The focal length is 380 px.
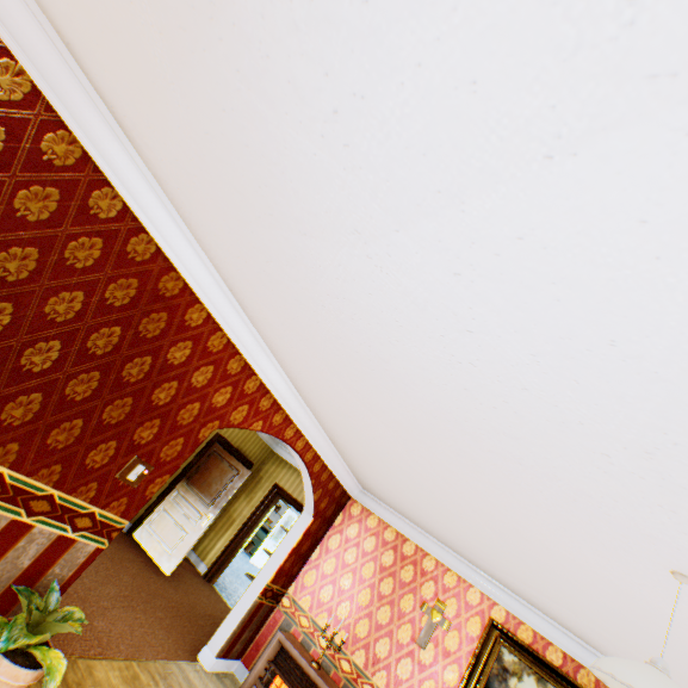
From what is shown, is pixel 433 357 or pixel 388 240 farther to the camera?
pixel 433 357

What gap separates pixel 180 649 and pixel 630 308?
6.55 metres

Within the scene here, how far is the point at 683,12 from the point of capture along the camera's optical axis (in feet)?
2.15

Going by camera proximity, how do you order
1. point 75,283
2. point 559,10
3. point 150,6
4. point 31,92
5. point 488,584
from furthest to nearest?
point 488,584, point 75,283, point 31,92, point 150,6, point 559,10

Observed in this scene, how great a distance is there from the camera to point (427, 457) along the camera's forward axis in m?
3.28

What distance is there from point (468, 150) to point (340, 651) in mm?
6623

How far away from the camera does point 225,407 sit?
12.7 feet

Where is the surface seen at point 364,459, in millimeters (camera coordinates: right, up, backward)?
(261, -1484, -4929)

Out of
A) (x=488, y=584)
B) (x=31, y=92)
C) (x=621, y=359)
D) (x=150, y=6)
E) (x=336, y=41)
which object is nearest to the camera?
(x=336, y=41)

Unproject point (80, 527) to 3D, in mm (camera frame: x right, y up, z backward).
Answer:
(-2138, -1487, -3104)

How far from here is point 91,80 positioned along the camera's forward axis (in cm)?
209

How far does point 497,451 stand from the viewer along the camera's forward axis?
236cm

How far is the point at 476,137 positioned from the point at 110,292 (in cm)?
261

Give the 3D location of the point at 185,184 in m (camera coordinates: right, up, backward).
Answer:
(-0.97, 0.98, -2.32)

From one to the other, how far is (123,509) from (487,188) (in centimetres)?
377

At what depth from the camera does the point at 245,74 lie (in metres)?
1.37

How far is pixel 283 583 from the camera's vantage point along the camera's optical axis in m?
5.99

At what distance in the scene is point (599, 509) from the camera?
6.94 feet

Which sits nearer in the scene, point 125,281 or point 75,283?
point 75,283

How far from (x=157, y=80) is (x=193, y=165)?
0.42 metres

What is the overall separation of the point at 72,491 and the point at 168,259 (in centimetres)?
195

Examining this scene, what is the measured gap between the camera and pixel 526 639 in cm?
503

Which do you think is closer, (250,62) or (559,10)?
(559,10)
